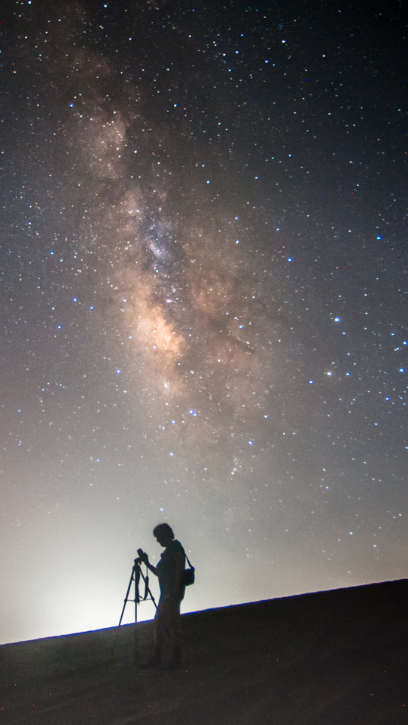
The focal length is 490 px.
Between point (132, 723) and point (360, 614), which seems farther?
point (360, 614)

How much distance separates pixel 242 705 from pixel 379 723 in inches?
48.4

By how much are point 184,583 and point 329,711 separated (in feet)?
8.18

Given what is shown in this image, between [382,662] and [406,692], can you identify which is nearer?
[406,692]

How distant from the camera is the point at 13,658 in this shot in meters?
7.60

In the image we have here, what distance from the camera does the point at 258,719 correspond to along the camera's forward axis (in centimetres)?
404

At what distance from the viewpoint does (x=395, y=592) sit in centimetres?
953

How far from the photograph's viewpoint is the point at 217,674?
5429 millimetres

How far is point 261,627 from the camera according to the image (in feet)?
26.0

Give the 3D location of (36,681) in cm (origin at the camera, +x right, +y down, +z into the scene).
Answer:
(-218, 430, 580)

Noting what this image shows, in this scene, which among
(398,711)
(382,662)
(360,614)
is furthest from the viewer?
(360,614)

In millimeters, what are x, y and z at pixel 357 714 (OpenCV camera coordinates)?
(1286, 3102, 4028)

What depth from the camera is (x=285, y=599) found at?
10720 millimetres

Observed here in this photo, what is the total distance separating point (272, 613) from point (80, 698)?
512 cm

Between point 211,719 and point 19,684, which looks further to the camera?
point 19,684

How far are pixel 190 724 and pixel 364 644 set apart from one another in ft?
10.3

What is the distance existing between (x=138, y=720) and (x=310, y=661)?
2.42 meters

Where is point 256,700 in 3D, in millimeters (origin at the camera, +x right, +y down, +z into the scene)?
(491, 3388, 4494)

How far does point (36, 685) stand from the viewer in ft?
18.4

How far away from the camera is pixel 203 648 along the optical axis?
269 inches

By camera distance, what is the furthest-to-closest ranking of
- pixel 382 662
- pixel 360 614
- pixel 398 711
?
pixel 360 614 > pixel 382 662 > pixel 398 711

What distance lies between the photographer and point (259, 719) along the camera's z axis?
13.2 ft

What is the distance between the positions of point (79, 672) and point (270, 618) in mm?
3882
